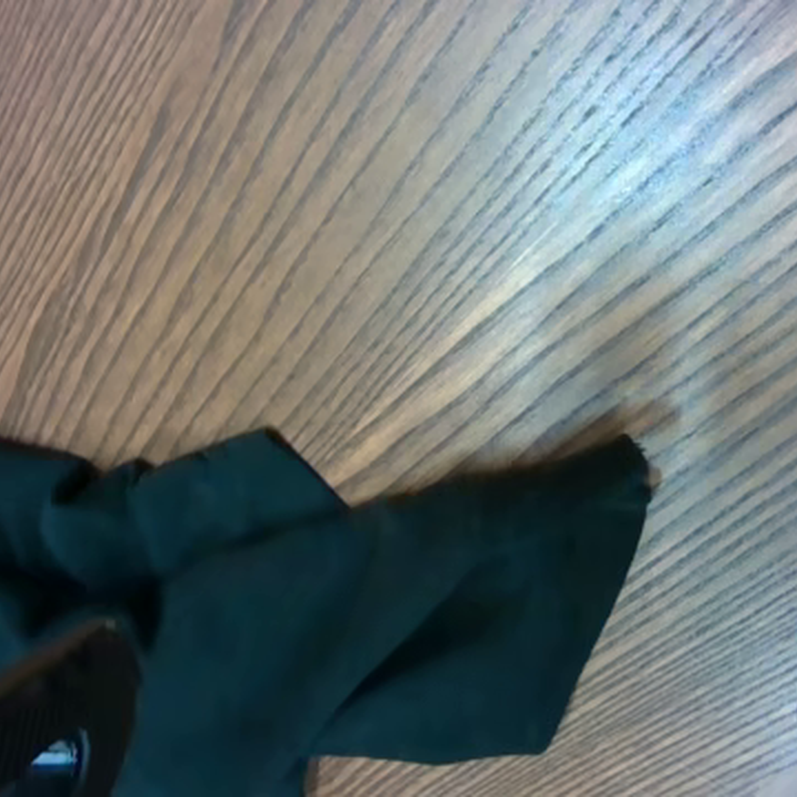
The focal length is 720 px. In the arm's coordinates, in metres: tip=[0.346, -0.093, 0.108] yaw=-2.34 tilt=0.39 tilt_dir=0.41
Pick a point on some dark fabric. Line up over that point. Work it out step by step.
Dark fabric: pixel (375, 632)
Spot straight below the gripper: (619, 411)
Gap right in the picture ≈ -0.070 m
Gap up in the picture ≈ -0.077 m
Picture right, in the arm's axes = (cos(yaw), sin(yaw)) = (cos(-2.34), sin(-2.34)) = (-0.696, -0.718)
Picture up, in the arm's axes = (-sin(yaw), cos(yaw)) = (0.718, -0.696)
Move = gap right × picture right + gap up × picture up = -0.070 × (-0.696, -0.718) + (-0.077) × (0.718, -0.696) = (-0.007, 0.104) m
New position = tip + move = (0.346, -0.093) + (-0.007, 0.104) = (0.339, 0.011) m
Length of the move = √((-0.007)² + 0.104²) = 0.104 m
Already lined up (within 0.02 m)? 0.104 ≥ 0.02, so no
